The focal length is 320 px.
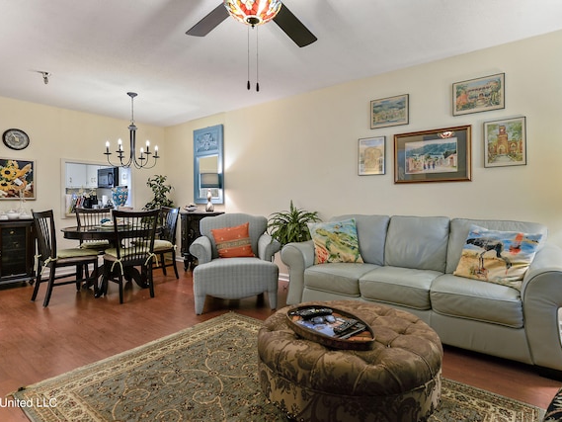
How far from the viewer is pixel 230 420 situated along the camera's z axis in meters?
1.65

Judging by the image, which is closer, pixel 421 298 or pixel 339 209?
pixel 421 298

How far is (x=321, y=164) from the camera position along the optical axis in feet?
13.7

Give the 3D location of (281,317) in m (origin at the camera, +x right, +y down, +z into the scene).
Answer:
(0.01, 0.63, 1.90)

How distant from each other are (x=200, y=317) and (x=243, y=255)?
835 mm

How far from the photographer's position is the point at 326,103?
4.10m

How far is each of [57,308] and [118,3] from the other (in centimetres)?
293

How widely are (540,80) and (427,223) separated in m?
1.56

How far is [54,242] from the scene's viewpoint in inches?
138

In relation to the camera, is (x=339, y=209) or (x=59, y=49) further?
(x=339, y=209)

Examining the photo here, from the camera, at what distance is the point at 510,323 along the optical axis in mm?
2093

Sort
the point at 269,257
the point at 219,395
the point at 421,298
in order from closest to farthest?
1. the point at 219,395
2. the point at 421,298
3. the point at 269,257

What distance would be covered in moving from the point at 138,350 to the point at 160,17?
8.32 ft

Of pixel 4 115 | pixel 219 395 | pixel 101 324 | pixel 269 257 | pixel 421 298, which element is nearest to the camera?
pixel 219 395

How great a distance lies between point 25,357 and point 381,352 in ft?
8.15

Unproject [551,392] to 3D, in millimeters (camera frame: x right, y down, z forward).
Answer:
(1601, 1074, 1879)

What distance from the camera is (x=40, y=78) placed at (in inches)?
148

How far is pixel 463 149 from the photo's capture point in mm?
3151

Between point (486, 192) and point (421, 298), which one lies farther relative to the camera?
point (486, 192)

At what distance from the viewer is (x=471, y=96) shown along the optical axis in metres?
3.10

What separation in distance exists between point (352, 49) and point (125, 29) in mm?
1992

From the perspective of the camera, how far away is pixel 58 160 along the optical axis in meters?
4.94

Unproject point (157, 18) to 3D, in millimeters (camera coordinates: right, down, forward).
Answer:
(-958, -1497, 2523)
